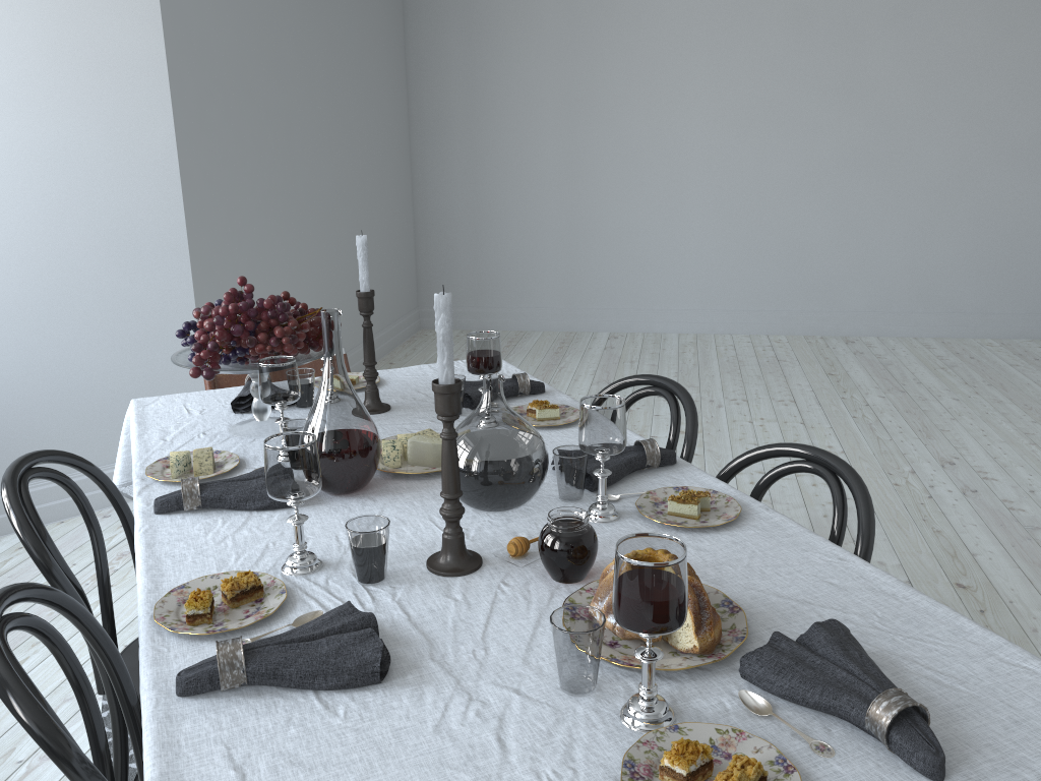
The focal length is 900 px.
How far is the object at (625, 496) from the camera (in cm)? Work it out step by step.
Edges: (606, 496), (649, 493)
Real size ≈ 8.1 cm
Size in the image = √((649 - 606)² + (496 - 493)²) = 43 px
Distance from the camera = focal length × real size / size in the image = 900 × 8.1 / 43 = 169.5 cm
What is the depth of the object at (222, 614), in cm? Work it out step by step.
Edges: (154, 619), (286, 588)
Real size ≈ 19.6 cm
Size in the image = √((286 - 154)² + (619 - 588)²) = 136 px
Distance from the camera = focal length × real size / size in the image = 900 × 19.6 / 136 = 129.7 cm
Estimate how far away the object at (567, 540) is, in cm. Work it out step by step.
Edges: (567, 506), (567, 583)
Real size ≈ 11.6 cm
Size in the image = 583 - 506 = 77 px
Distance from the camera = focal length × real size / size in the image = 900 × 11.6 / 77 = 135.6 cm
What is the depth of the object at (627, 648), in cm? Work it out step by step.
Edges: (564, 603), (743, 610)
Real size ≈ 24.4 cm
Size in the image = √((743 - 564)² + (610 - 603)²) = 179 px
Distance from the camera = focal length × real size / size in the image = 900 × 24.4 / 179 = 122.7 cm
